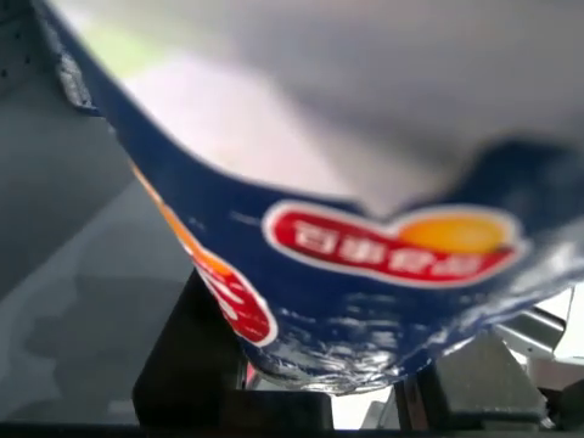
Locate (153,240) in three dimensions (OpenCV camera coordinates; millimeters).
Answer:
(-104, 16, 296)

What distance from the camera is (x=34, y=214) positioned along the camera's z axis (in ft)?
0.941

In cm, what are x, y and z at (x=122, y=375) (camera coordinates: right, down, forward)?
(-10.4, 9.5, 23.6)

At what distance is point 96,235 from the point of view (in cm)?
28.9

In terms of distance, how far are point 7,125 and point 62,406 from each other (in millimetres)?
239

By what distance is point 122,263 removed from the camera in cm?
28.0

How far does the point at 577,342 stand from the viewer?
42.4 cm

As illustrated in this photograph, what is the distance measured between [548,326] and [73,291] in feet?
1.527

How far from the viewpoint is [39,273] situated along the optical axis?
26.4 cm

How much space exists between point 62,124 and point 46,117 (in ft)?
0.051

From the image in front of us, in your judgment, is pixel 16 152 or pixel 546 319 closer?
pixel 16 152

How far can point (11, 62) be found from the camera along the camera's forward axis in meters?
0.337

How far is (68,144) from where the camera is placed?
0.329 metres

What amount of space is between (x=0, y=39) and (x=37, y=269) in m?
0.203

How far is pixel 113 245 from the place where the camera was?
28.8 cm

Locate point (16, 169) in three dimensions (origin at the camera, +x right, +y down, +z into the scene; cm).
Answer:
(-21.7, -3.9, 30.3)

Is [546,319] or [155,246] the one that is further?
[546,319]

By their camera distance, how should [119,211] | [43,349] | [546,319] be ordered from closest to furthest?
[43,349] < [119,211] < [546,319]

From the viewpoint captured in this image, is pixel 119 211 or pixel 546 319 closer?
pixel 119 211

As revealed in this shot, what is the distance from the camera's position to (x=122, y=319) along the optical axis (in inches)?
10.10

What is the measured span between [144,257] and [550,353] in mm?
427

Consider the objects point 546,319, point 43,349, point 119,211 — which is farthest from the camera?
point 546,319

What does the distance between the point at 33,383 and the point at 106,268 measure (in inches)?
3.26
